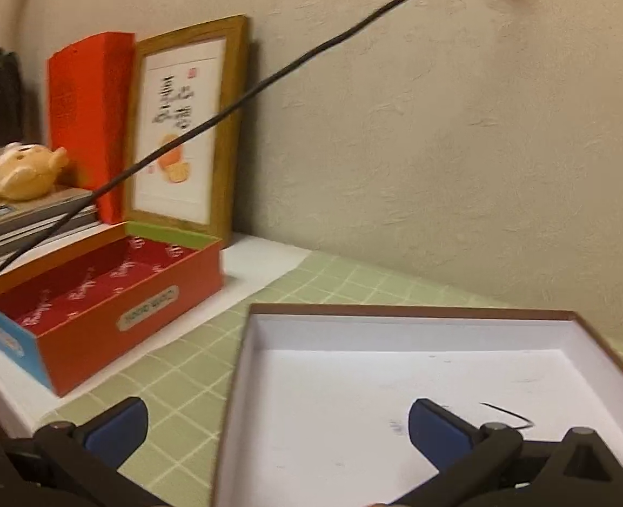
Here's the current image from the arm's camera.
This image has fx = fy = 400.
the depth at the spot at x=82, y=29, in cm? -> roughly 73.6 cm
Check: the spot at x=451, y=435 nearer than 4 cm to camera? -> no
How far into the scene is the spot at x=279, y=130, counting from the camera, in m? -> roughly 0.577 m
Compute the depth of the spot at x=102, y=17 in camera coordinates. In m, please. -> roughly 0.693 m
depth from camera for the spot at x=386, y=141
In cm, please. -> roughly 50.5 cm
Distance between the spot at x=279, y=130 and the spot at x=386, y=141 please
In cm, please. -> roughly 16.4 cm
